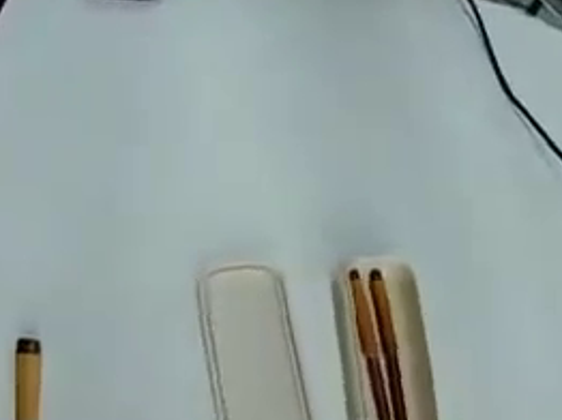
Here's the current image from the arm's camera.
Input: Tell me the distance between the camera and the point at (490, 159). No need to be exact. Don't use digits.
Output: forty-one centimetres
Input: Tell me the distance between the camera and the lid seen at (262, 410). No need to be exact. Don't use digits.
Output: twenty-five centimetres
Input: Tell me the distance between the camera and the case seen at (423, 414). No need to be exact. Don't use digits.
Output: twenty-five centimetres
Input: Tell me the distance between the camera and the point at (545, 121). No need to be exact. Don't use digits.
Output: forty-nine centimetres
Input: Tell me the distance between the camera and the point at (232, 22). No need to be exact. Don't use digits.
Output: forty-two centimetres
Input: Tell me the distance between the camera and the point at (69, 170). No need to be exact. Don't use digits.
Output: thirty centimetres
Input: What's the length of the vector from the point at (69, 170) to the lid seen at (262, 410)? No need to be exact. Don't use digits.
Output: twenty-one centimetres
